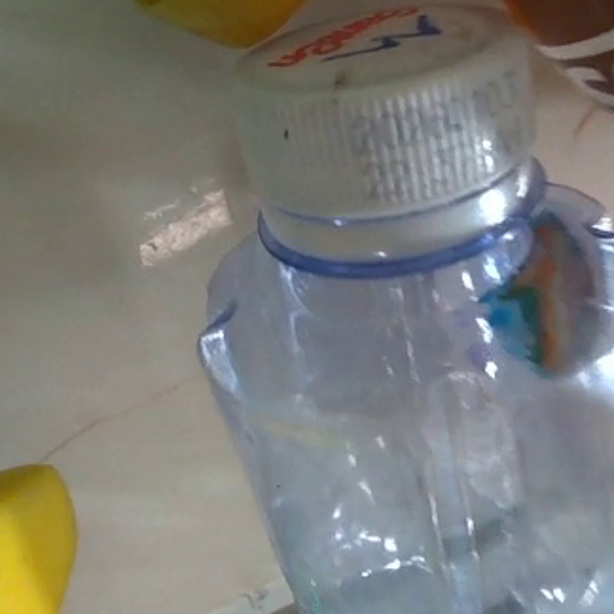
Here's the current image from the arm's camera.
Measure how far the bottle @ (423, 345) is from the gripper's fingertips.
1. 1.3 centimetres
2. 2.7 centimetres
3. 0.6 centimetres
2
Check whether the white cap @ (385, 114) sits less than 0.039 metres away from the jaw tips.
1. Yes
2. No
2
